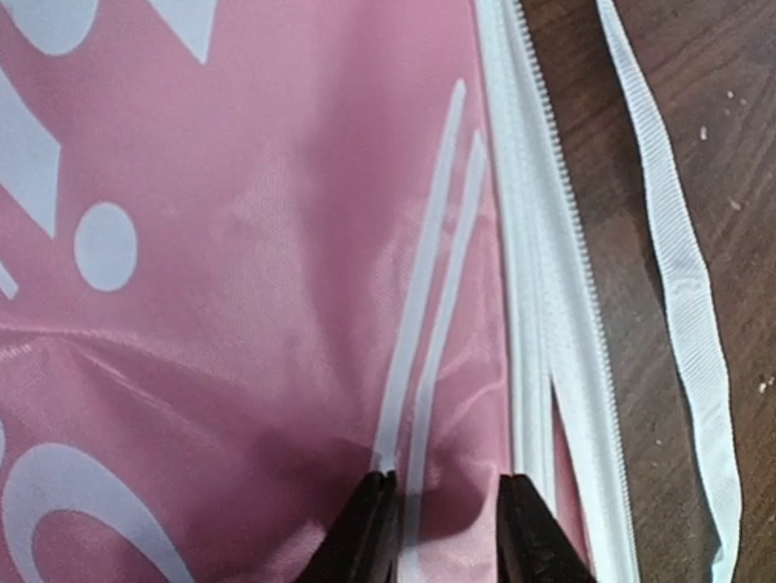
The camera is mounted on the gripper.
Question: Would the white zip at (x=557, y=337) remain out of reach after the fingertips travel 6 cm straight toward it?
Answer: No

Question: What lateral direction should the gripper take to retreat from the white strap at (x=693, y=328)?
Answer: left

